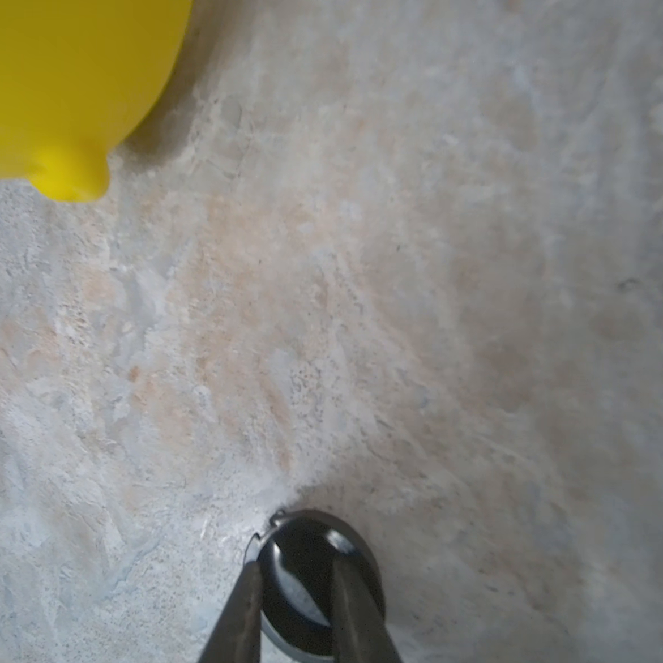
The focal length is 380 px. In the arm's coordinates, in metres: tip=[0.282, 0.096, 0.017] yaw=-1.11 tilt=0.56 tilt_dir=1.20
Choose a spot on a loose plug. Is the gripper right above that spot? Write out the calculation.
Loose plug: at (311, 533)
Spot straight below the gripper: (298, 577)
Error right in the image ≈ 0.003 m
Error up in the image ≈ 0.011 m
Image right, in the arm's axes = (cos(yaw), sin(yaw)) = (cos(-1.11), sin(-1.11)) = (0.445, -0.896)
Image up, in the arm's axes = (-sin(yaw), cos(yaw)) = (0.896, 0.445)
Move = error right × image right + error up × image up = 0.003 × (0.445, -0.896) + 0.011 × (0.896, 0.445) = (0.011, 0.002) m
Target = tip + move = (0.282, 0.096) + (0.011, 0.002) = (0.293, 0.098) m
Length of the move = √(0.011² + 0.002²) = 0.011 m
Lined up (within 0.02 m)? 0.011 < 0.02, so yes
